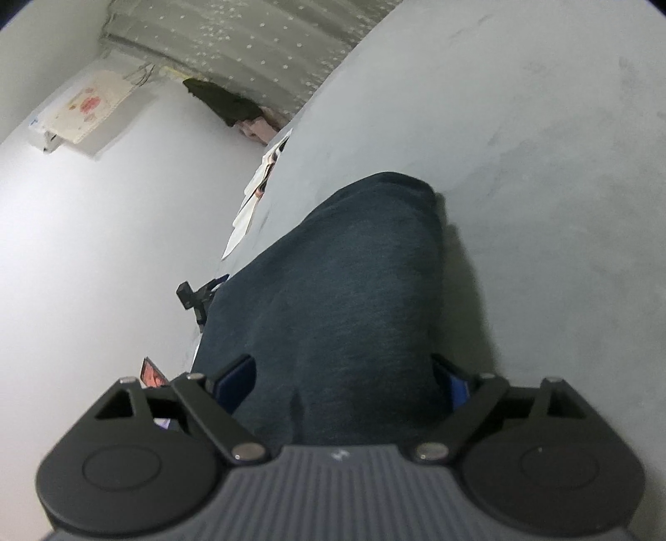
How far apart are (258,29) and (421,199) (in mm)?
2525

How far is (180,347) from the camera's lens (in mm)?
1645

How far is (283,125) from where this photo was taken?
231.5 cm

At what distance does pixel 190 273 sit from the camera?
1.799m

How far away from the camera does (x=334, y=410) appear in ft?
0.403

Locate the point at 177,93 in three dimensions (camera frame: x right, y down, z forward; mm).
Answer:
(-1422, -1723, 2038)

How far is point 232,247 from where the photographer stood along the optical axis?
1216 millimetres

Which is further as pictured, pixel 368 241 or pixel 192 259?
pixel 192 259

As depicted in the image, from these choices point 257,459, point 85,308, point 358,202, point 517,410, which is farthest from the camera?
point 85,308

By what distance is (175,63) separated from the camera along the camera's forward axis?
6.194 ft

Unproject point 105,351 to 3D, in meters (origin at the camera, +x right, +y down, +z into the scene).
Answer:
(-1.330, 0.351, 1.366)

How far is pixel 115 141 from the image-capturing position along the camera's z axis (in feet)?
5.451

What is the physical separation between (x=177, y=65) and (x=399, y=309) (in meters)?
3.024

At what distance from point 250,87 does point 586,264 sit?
2782mm

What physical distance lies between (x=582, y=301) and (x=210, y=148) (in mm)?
2556

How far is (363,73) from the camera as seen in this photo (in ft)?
2.241

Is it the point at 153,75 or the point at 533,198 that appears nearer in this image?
the point at 533,198

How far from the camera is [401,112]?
374 mm

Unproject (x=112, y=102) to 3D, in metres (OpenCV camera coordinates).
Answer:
(-1.781, -1.469, 1.601)

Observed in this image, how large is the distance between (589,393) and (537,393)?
0.170 feet

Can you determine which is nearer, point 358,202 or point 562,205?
point 562,205

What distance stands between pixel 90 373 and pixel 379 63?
6.329 feet

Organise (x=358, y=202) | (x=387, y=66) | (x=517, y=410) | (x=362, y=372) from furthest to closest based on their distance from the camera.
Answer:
(x=387, y=66), (x=358, y=202), (x=362, y=372), (x=517, y=410)
